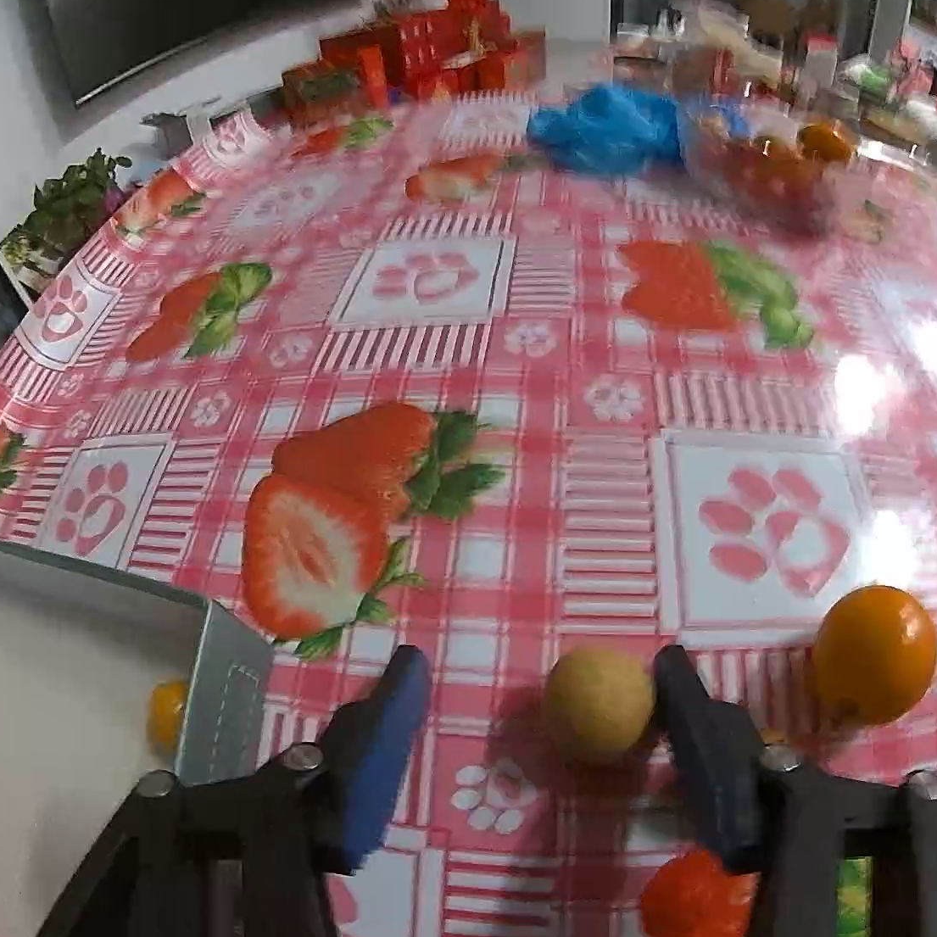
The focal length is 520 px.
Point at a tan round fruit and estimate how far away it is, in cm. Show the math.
Location: (600, 693)
Opposite edges: (544, 691), (650, 718)
Apparent size = sqrt((650 - 544)^2 + (718 - 691)^2) = 109 px
Physical size ≈ 2.3 cm
Distance from the camera = focal length * physical size / apparent size = 520 * 2.3 / 109 = 11.0 cm
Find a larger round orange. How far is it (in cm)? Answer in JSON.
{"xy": [873, 659], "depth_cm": 9.7}
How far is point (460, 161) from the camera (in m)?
0.289
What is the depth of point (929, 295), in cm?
21.6
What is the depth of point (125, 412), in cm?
18.3
